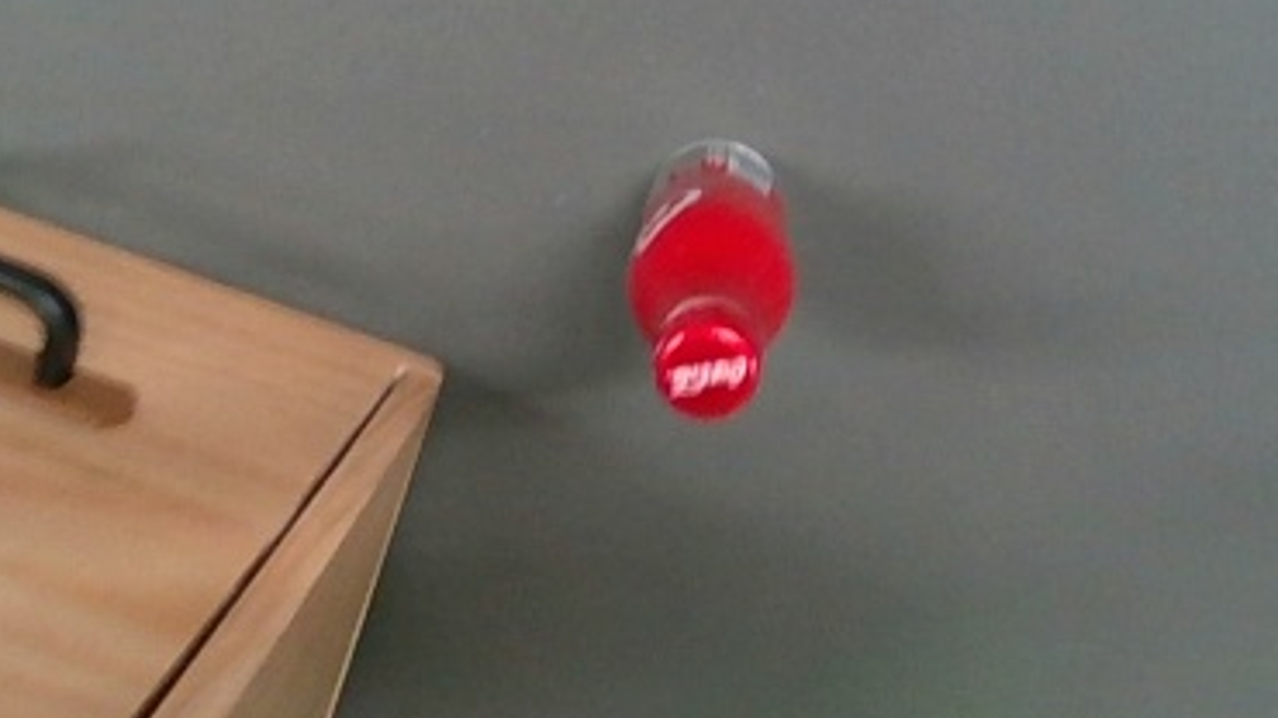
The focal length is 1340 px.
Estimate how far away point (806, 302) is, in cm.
52.6
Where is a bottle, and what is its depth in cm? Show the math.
Position in the image: (709, 264)
Edges: (630, 279), (792, 279)
Size in pixels = 792 - 630 = 162 px
Actual size ≈ 4.9 cm
Distance from the camera = focal length × actual size / size in pixels = 1340 × 4.9 / 162 = 40.5 cm
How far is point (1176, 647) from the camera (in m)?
0.575
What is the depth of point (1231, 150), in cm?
51.0
